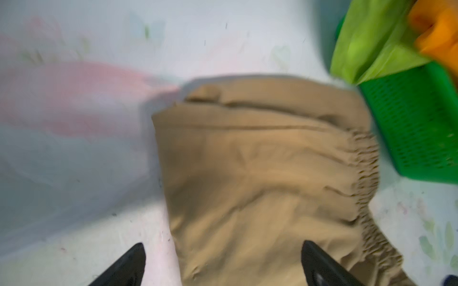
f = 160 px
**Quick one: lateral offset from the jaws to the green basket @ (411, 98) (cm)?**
27.4 cm to the right

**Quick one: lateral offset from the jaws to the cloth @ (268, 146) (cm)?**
5.6 cm to the right

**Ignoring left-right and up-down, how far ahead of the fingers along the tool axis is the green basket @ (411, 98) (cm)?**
~17.7 cm

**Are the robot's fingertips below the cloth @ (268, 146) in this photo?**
yes

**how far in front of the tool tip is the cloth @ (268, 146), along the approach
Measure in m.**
~0.116 m

